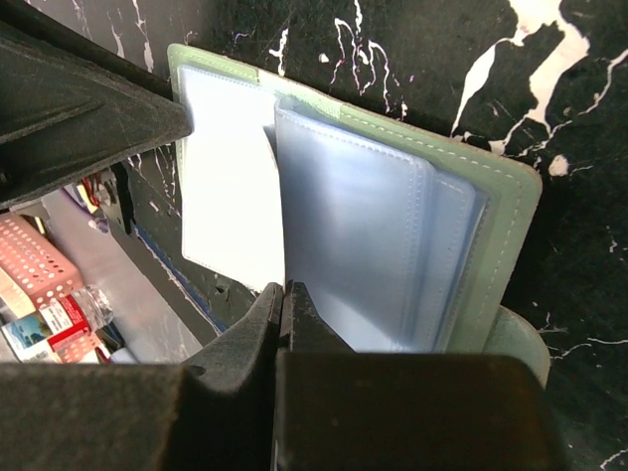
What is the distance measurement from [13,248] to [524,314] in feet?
2.596

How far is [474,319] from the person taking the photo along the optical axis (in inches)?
4.68

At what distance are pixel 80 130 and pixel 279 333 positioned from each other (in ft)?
0.409

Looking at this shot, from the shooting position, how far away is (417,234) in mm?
120

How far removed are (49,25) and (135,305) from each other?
14.17 inches

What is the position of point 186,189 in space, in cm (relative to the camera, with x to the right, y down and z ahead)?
(-5.8, -2.1, 19.6)

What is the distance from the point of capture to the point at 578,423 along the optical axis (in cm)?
11.7

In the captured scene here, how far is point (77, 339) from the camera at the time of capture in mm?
579

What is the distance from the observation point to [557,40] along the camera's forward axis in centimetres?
8.4

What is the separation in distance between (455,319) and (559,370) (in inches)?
1.14

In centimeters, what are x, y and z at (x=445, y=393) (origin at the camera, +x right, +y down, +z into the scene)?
(1.0, 1.2, 3.2)

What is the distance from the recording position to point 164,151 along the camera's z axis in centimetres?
24.1

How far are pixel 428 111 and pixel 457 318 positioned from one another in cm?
5.7

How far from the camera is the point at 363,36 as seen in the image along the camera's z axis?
4.56 inches

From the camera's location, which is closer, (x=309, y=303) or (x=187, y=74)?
(x=309, y=303)

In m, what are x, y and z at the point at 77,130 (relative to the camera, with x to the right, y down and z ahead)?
(-0.092, -0.041, 0.165)

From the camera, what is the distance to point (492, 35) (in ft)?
0.304

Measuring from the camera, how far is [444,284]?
120mm

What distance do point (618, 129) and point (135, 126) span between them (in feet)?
0.522

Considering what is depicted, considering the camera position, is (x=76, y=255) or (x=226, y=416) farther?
(x=76, y=255)

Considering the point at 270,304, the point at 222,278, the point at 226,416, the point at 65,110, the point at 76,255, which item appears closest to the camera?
the point at 226,416

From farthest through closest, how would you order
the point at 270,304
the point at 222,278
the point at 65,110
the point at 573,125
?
the point at 222,278
the point at 65,110
the point at 270,304
the point at 573,125

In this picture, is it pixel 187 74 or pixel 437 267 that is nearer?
pixel 437 267
